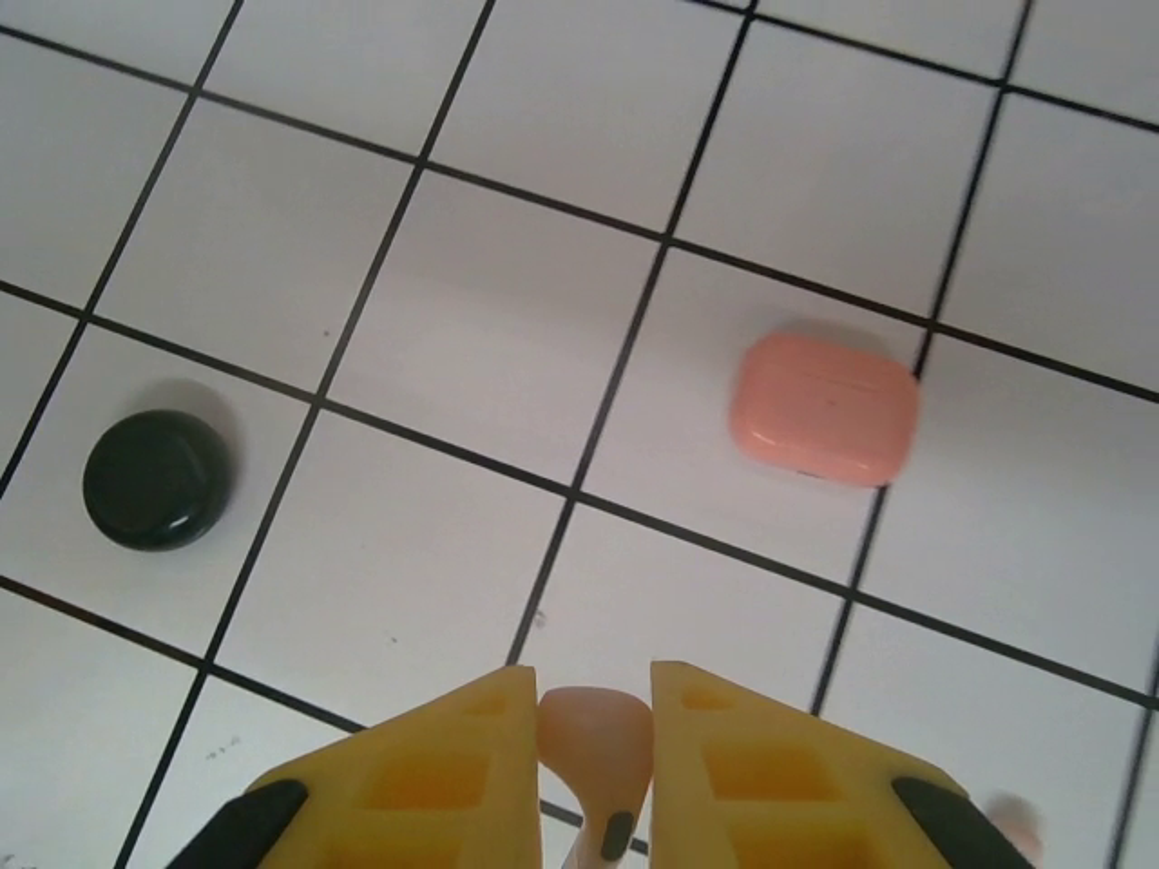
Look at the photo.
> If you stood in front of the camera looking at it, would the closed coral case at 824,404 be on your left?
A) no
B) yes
B) yes
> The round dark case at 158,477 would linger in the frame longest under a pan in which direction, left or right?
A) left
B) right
A) left
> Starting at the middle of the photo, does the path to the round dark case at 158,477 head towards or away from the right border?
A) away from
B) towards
A) away from
